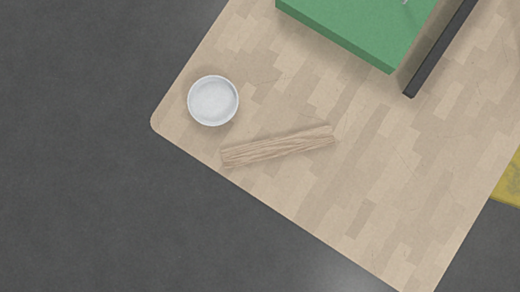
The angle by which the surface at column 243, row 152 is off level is 0°.
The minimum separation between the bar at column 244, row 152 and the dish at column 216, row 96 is 26 millimeters.
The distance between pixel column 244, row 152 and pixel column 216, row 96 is 70 millimeters.
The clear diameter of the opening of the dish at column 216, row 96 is 53 millimeters.
